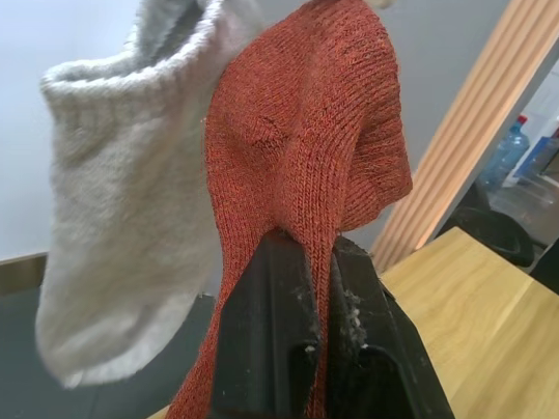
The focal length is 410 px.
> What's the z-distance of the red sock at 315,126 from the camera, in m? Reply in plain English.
The red sock at 315,126 lies at roughly 0.089 meters from the camera.
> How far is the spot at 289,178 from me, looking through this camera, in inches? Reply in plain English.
The spot at 289,178 appears at a camera distance of 3.4 inches.
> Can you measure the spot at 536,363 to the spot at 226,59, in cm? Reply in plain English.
Between the spot at 536,363 and the spot at 226,59, the distance is 31.9 centimeters.
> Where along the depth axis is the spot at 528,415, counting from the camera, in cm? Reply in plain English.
The spot at 528,415 has a depth from the camera of 26.1 centimeters.
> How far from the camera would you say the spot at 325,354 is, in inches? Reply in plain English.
The z-distance from the camera to the spot at 325,354 is 2.8 inches.
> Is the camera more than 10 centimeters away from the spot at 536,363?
Yes
